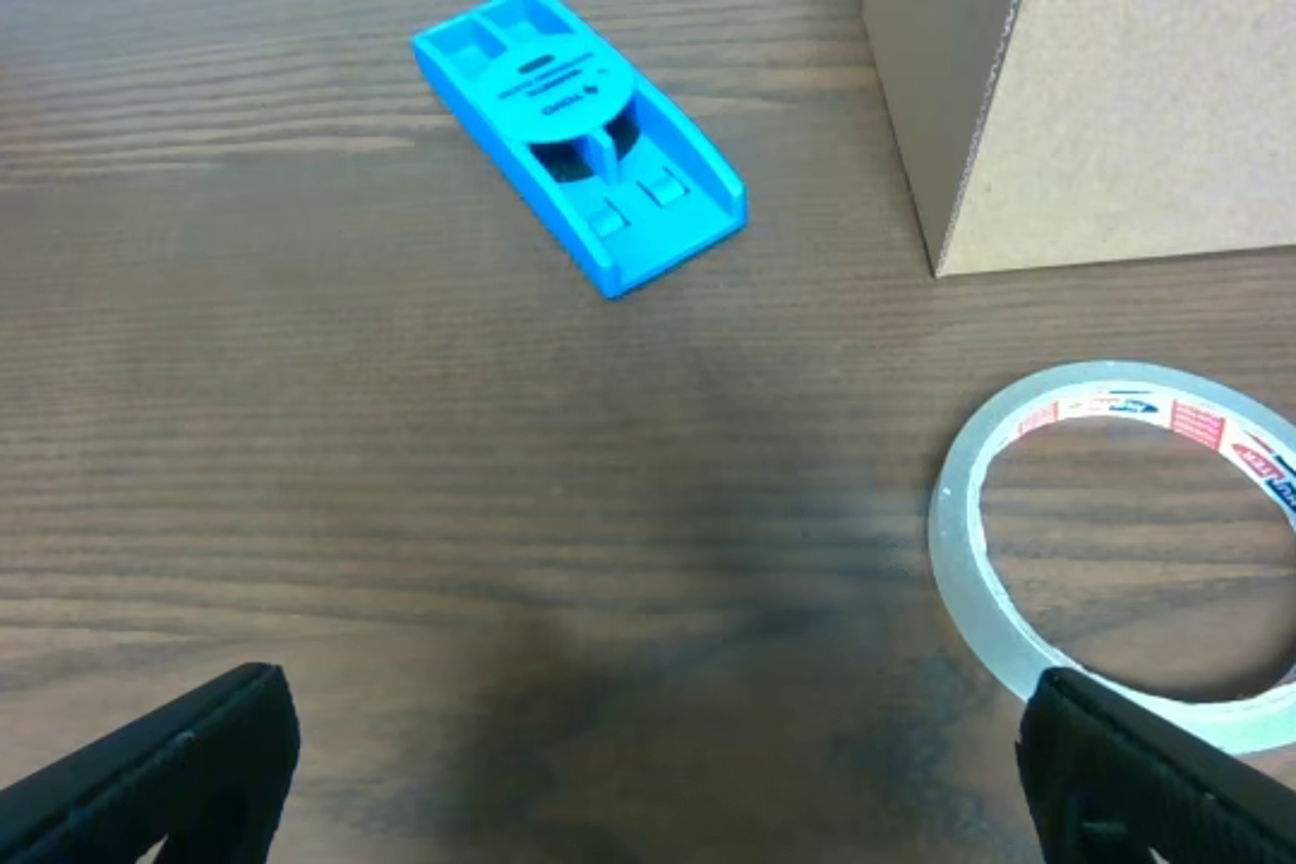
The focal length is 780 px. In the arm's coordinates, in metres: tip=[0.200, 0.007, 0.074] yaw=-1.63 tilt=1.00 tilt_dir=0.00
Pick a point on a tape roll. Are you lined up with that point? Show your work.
Tape roll: at (1134, 392)
Where the gripper would land if lowered vertically: (685, 791)
Error right in the image ≈ 0.115 m
Error up in the image ≈ 0.089 m
Image right, in the arm's axes = (cos(yaw), sin(yaw)) = (cos(-1.63), sin(-1.63)) = (-0.059, -0.998)
Image up, in the arm's axes = (-sin(yaw), cos(yaw)) = (0.998, -0.059)
Move = error right * image right + error up * image up = 0.115 * (-0.059, -0.998) + 0.089 * (0.998, -0.059) = (0.082, -0.120) m
Goal = tip + move = (0.200, 0.007) + (0.082, -0.120) = (0.282, -0.113) m
Distance to move = sqrt(0.082^2 + (-0.120)^2) = 0.145 m
Lined up (within 0.02 m)? 0.145 >= 0.02, so no
